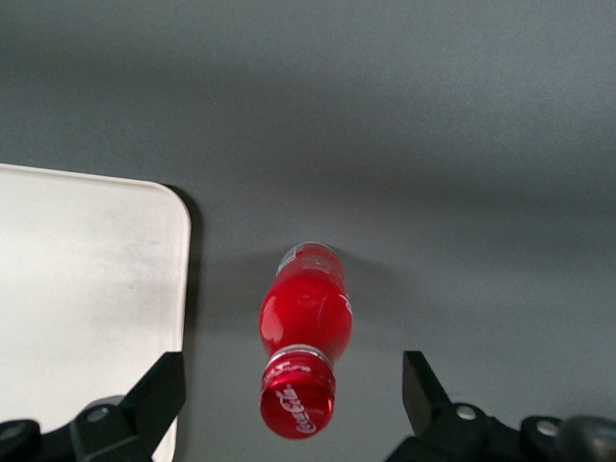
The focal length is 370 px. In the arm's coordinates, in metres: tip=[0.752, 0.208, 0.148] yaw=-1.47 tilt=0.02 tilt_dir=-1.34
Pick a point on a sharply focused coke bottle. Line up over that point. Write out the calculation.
Sharply focused coke bottle: pixel (306, 318)
Spot straight below the gripper: (289, 358)
Offset right in the image ~ 0.008 m
Offset up in the image ~ 0.011 m
Image right, in the arm's axes = (cos(yaw), sin(yaw)) = (cos(-1.47), sin(-1.47)) = (0.101, -0.995)
Image up, in the arm's axes = (-sin(yaw), cos(yaw)) = (0.995, 0.101)
Move = offset right * image right + offset up * image up = 0.008 * (0.101, -0.995) + 0.011 * (0.995, 0.101) = (0.012, -0.007) m
New position = tip + move = (0.752, 0.208) + (0.012, -0.007) = (0.764, 0.201) m
Distance to move = sqrt(0.012**2 + (-0.007)**2) = 0.014 m
Already lined up (within 0.02 m)? 0.014 < 0.02, so yes
